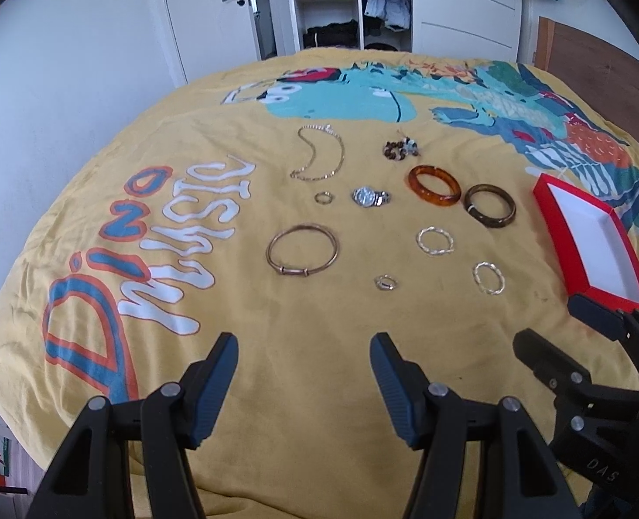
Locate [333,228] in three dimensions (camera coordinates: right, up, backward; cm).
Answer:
(1.5, 3.2, -28.1)

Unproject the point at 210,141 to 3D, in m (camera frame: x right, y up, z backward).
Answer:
(-0.191, 0.212, -0.416)

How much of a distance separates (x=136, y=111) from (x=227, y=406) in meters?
2.07

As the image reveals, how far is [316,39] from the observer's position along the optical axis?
123.5 cm

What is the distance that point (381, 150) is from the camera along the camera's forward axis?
37.0 centimetres

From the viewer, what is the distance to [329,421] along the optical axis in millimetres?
159

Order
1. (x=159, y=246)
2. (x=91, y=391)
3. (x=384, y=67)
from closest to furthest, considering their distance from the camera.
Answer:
(x=91, y=391) → (x=159, y=246) → (x=384, y=67)

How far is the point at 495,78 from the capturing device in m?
0.73

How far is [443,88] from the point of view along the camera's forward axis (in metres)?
0.58

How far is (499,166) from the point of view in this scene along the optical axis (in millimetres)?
346

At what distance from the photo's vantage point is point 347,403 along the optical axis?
0.17 m

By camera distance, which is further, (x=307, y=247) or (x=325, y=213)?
(x=325, y=213)

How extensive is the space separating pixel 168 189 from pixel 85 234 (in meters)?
0.17

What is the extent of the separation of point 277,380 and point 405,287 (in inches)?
5.28

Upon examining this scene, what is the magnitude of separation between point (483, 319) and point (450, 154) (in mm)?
278

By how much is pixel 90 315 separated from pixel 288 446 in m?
0.25

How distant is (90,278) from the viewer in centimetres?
24.2

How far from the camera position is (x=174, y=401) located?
6.3 cm

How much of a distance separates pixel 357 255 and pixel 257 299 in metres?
0.10

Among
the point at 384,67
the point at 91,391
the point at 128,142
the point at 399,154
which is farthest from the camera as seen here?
the point at 384,67

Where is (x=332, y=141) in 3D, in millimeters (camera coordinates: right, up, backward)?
(21, 185, -391)

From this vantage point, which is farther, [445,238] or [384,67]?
[384,67]

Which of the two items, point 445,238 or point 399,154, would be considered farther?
point 399,154
